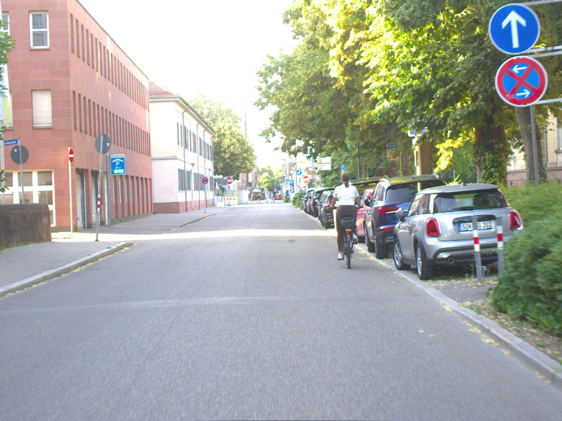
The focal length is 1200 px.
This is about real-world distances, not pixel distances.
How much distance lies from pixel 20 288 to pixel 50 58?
27659 mm

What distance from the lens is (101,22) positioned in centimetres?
5282

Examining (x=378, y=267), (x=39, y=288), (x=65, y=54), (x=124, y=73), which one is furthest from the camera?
(x=124, y=73)

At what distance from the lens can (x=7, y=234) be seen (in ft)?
99.2

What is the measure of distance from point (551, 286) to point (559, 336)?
47 centimetres

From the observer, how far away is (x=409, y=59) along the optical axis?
36.5 meters

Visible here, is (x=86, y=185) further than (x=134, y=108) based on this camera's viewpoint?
No

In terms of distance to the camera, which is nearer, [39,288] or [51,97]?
[39,288]

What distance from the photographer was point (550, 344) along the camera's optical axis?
36.3 feet

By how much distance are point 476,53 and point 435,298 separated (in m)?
14.9

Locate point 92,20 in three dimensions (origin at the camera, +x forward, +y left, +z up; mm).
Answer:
(49699, 7803, 7814)

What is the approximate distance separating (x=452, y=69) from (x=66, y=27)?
21.0m

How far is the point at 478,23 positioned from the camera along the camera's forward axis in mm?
34926

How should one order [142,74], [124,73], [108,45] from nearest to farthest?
[108,45] < [124,73] < [142,74]

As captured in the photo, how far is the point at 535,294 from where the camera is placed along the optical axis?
12.6 meters

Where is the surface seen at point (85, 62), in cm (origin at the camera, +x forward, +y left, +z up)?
(4750, 770, 581)

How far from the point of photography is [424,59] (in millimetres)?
34981

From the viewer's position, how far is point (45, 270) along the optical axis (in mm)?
23768

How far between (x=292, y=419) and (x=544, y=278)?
15.5ft

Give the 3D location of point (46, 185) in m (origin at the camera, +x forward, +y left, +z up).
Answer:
(46.45, 9.04, 0.94)

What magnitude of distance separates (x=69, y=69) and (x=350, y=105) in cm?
1205

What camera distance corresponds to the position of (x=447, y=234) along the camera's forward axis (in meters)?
18.3

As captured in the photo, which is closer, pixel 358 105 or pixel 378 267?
pixel 378 267
